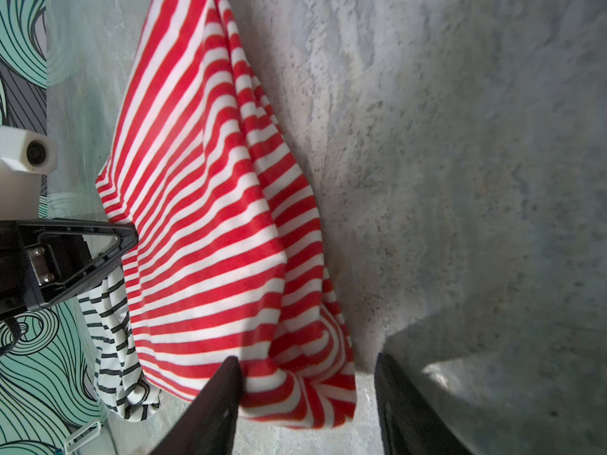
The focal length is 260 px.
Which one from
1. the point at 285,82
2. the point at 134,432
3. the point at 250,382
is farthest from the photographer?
the point at 134,432

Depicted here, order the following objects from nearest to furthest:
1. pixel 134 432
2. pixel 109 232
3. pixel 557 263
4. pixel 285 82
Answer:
pixel 557 263
pixel 285 82
pixel 109 232
pixel 134 432

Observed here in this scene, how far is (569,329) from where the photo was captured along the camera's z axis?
0.06 meters

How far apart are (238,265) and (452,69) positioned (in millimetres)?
96

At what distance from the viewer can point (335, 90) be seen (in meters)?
0.09

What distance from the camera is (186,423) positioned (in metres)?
0.07

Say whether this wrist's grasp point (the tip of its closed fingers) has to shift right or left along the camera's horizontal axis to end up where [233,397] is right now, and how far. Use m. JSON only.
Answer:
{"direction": "left", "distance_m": 0.023}

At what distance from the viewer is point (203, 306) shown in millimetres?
126

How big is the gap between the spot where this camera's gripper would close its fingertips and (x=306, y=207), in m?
0.06

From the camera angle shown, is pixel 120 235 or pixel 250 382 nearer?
pixel 250 382

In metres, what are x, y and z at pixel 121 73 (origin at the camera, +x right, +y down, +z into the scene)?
(-0.154, -0.122, 0.217)

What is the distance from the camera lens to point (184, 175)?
0.14 m

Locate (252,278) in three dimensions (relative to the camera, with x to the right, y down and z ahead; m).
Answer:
(-0.020, 0.019, 0.103)

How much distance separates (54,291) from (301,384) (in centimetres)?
23.4

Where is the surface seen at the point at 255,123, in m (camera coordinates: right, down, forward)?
(-0.019, -0.040, 0.104)

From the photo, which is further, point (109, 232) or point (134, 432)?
point (134, 432)

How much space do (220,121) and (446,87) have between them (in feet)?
0.27

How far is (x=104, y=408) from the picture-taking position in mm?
558

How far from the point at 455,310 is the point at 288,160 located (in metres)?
0.08

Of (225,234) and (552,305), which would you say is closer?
(552,305)

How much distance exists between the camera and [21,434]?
571 mm

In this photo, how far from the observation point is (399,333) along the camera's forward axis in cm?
9.1

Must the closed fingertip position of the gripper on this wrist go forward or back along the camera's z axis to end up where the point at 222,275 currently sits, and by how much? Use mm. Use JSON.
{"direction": "forward", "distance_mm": 22}

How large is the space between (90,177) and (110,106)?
0.463 feet

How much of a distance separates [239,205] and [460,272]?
0.265 feet

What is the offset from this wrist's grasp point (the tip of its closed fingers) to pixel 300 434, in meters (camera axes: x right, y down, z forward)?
(-0.002, 0.053, 0.041)

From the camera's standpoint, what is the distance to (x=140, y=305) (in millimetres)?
221
